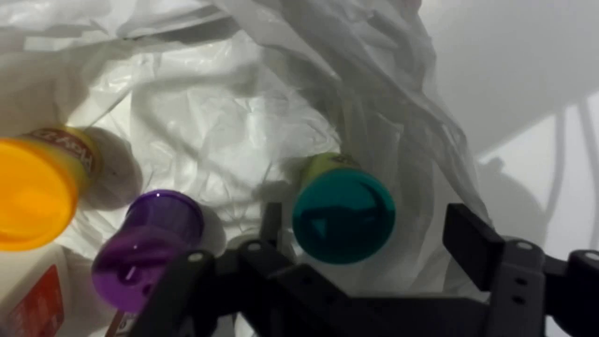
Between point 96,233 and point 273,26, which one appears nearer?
point 273,26

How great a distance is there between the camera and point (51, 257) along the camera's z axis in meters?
0.203

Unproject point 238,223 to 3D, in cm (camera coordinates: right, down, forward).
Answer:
(-4.0, 3.3, 21.9)

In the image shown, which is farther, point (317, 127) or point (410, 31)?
point (317, 127)

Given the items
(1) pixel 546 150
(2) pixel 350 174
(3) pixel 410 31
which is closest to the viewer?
(3) pixel 410 31

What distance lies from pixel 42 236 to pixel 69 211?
0.65 inches

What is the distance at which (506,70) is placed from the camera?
8.25 inches

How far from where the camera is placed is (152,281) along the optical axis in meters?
0.169

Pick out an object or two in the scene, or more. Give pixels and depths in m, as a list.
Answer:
- teal-lidded cup [344,215]: 0.167 m

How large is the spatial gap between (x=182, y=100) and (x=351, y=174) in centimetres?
10.1

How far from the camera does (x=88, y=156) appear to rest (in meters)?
0.177

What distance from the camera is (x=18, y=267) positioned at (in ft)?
0.614

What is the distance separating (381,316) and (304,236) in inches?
3.23

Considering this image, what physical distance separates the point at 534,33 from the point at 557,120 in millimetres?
63

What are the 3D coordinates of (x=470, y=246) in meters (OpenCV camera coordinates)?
(0.068, 0.031, 0.138)

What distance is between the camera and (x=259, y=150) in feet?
0.669

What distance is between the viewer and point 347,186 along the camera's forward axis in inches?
6.44

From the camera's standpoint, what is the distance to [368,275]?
8.87 inches
